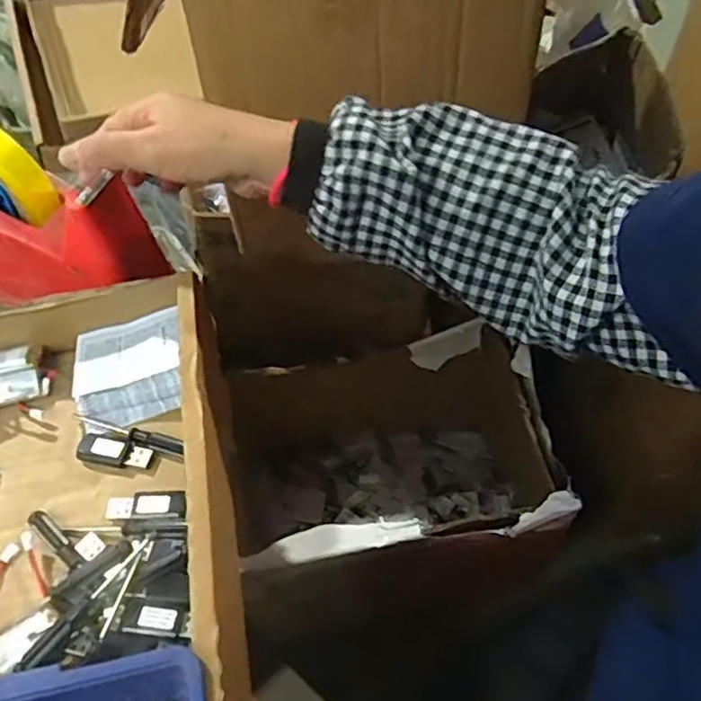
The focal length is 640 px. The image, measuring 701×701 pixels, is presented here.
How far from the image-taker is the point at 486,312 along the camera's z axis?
1.260ft

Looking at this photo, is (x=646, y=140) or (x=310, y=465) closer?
(x=646, y=140)

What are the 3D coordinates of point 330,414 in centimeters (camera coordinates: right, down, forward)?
(-3.7, 11.9, 118.9)

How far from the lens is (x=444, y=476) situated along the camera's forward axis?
1066 millimetres

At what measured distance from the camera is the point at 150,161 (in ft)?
1.18

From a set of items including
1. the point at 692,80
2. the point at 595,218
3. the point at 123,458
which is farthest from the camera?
the point at 692,80

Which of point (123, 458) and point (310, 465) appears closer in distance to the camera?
point (123, 458)

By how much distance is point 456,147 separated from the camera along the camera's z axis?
0.36m

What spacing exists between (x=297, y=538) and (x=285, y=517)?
323 mm

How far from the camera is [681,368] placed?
313 millimetres

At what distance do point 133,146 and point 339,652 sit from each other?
0.86 meters

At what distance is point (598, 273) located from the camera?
0.32 metres

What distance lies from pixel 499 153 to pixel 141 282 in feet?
0.75

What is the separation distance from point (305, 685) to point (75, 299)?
0.82 metres

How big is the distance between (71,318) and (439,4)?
1.142 ft

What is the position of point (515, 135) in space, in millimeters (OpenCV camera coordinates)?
(93, -121, 360)

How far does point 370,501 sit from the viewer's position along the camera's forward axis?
3.380 ft

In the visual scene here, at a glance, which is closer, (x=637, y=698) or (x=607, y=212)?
(x=607, y=212)

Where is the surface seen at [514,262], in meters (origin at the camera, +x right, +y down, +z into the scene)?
(0.094, -0.050, 0.366)

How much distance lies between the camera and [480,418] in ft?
3.88

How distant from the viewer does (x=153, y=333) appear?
0.41 m

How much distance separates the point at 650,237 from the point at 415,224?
0.12 metres

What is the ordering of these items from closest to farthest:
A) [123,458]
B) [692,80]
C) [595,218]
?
[595,218]
[123,458]
[692,80]
